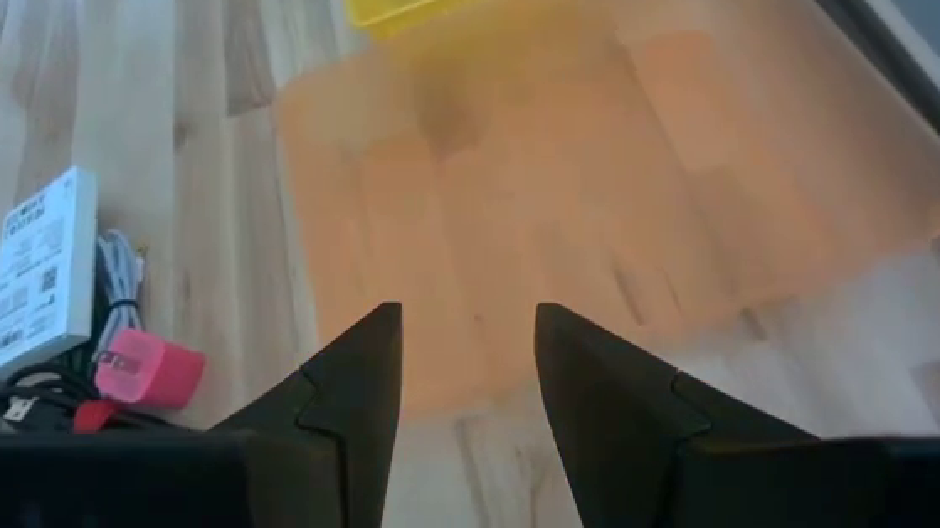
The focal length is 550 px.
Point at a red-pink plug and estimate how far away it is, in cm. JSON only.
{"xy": [150, 370], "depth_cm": 27.7}
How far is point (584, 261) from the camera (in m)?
0.29
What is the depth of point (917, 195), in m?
0.26
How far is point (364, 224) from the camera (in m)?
0.33
